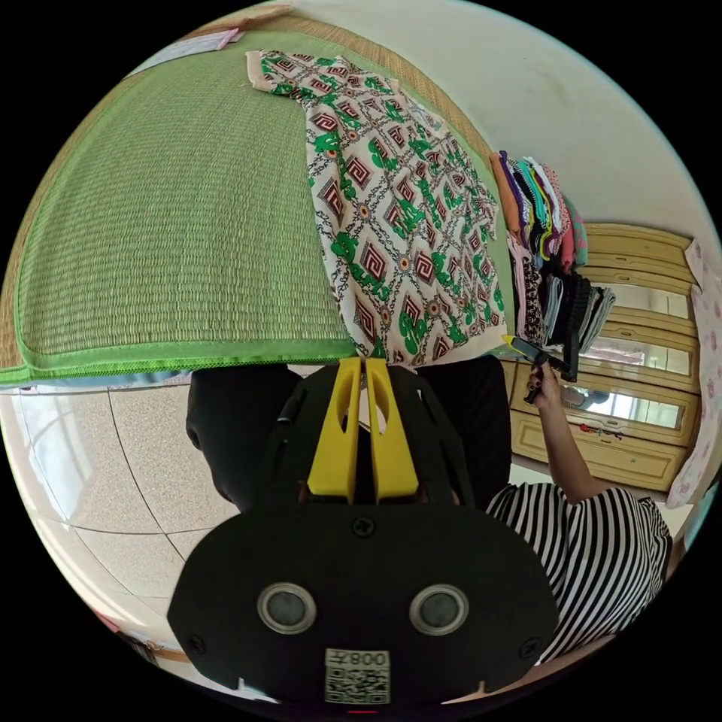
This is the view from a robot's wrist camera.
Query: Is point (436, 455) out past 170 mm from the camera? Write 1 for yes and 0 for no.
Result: 0
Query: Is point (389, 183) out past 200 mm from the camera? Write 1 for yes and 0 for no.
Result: 1
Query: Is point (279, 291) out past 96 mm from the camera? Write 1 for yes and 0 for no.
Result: 1
